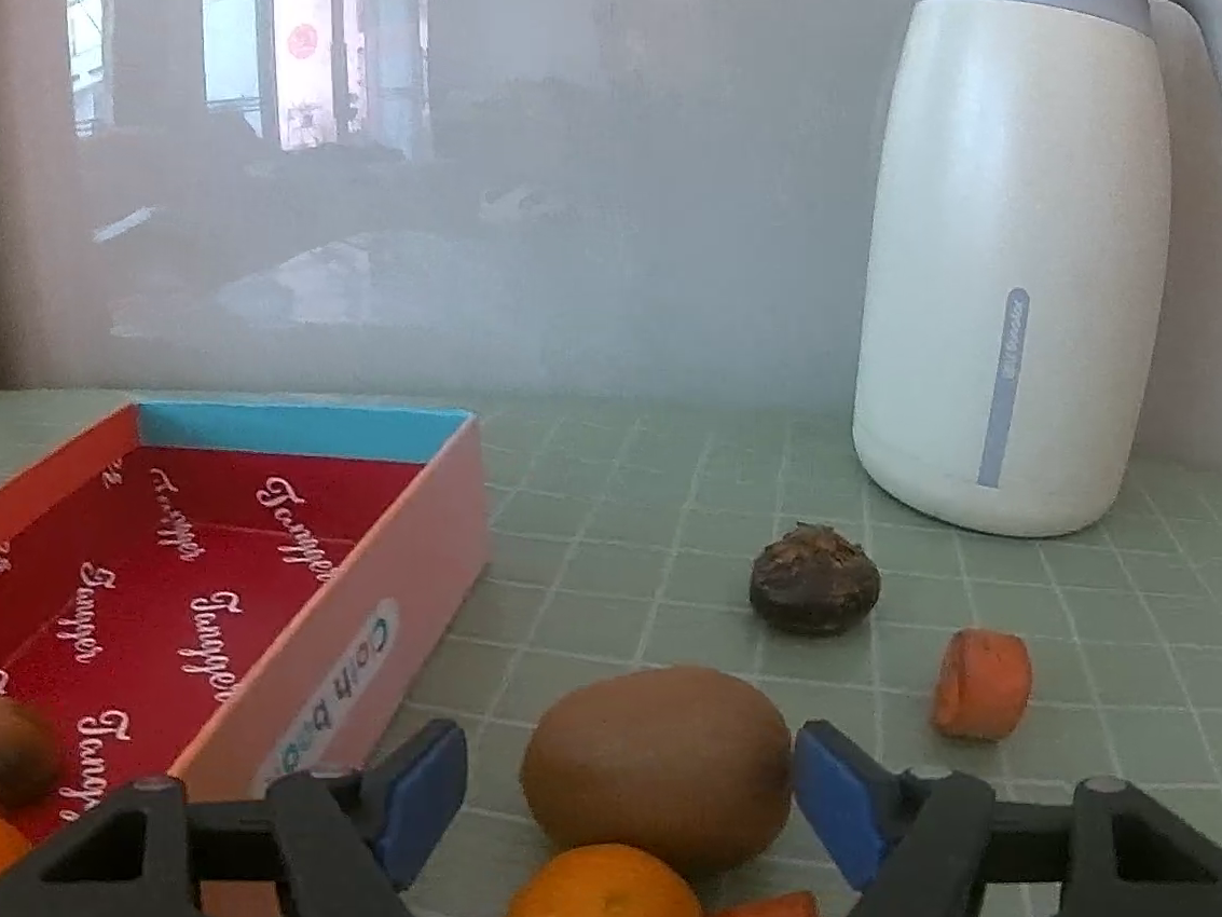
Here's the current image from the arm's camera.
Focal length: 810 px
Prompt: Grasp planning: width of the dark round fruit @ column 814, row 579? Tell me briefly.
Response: Around 3.7 cm across.

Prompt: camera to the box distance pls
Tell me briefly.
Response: Estimated at 27.5 cm.

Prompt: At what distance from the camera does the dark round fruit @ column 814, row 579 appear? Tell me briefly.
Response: Estimated at 24.8 cm.

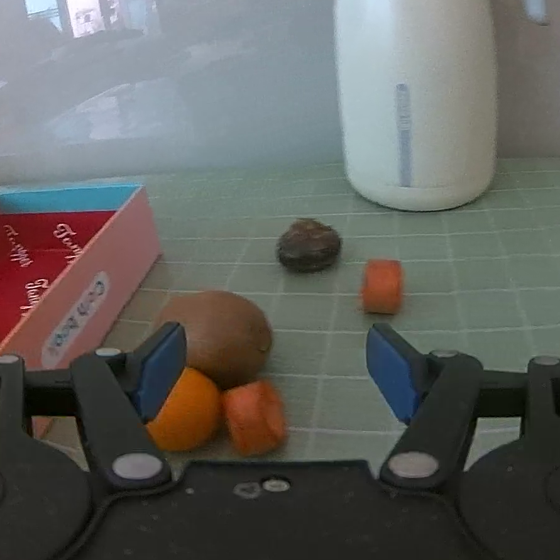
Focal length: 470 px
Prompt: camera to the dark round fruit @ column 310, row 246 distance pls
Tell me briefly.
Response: Estimated at 30.1 cm.

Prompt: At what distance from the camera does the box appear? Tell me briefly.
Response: Estimated at 35.1 cm.

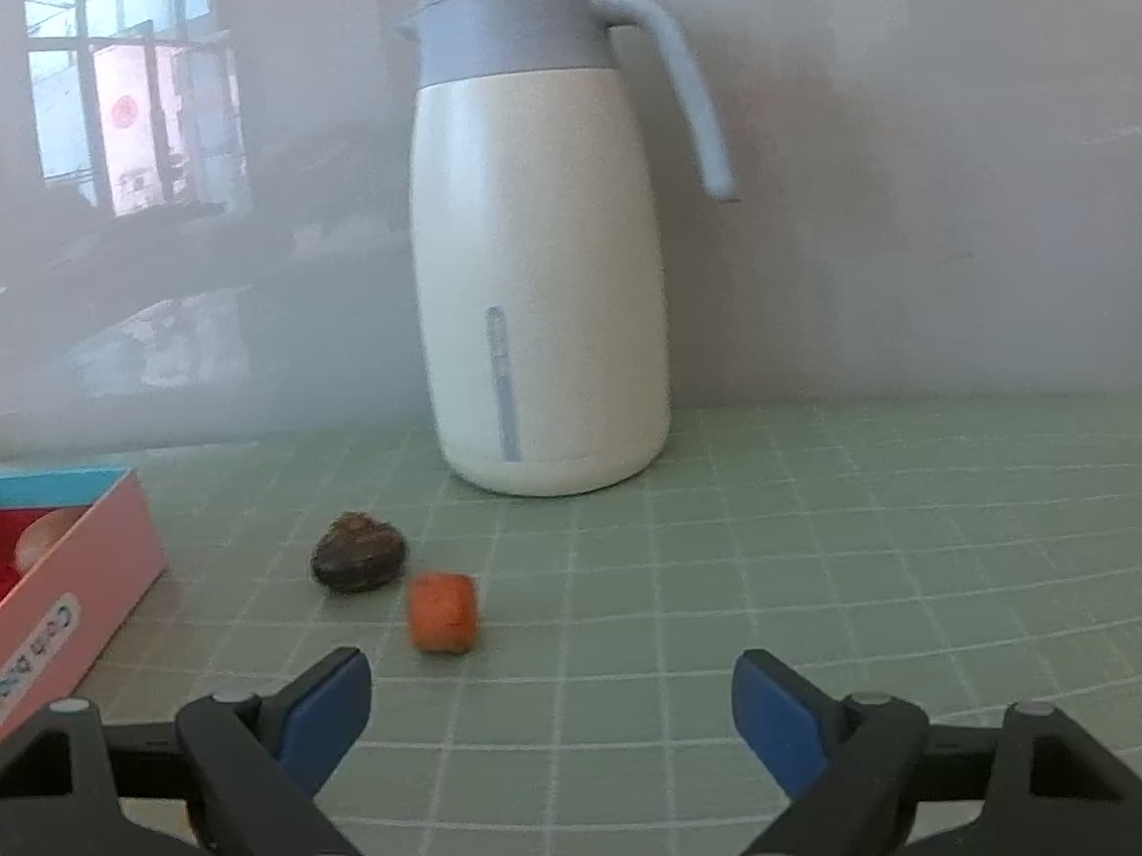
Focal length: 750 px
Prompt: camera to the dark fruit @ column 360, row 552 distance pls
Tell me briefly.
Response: Estimated at 32.0 cm.

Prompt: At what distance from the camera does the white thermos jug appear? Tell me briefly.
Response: Estimated at 32.1 cm.

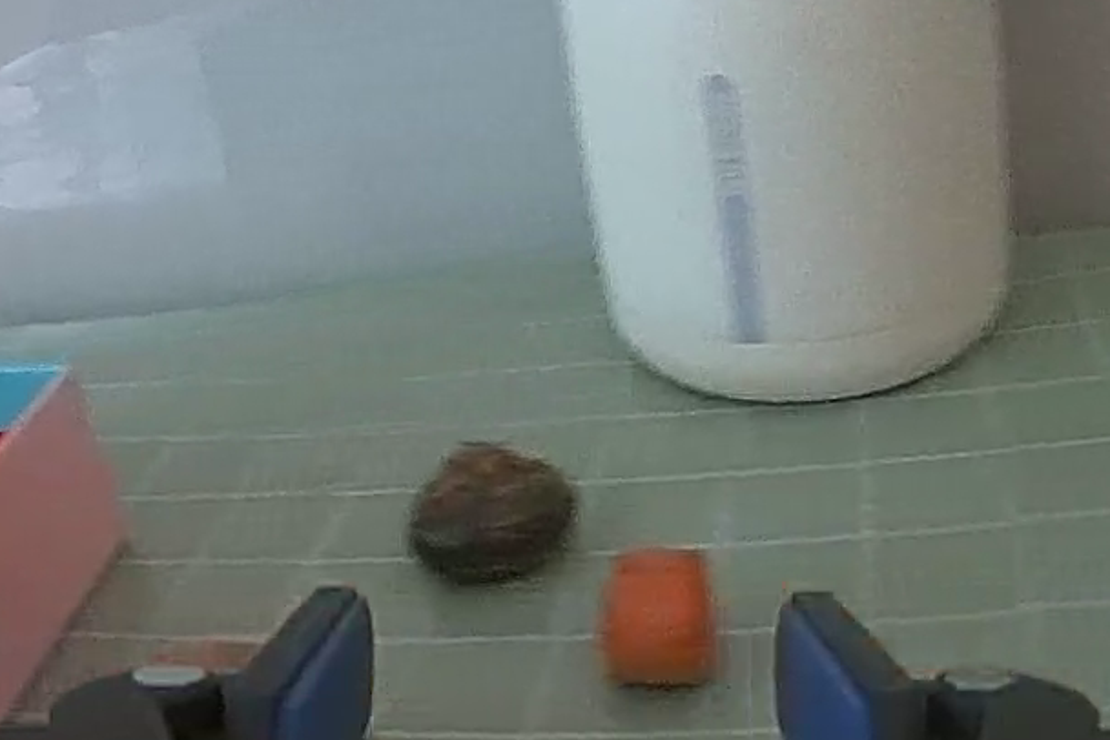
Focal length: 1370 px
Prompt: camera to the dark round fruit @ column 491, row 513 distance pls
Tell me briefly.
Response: Estimated at 33.7 cm.

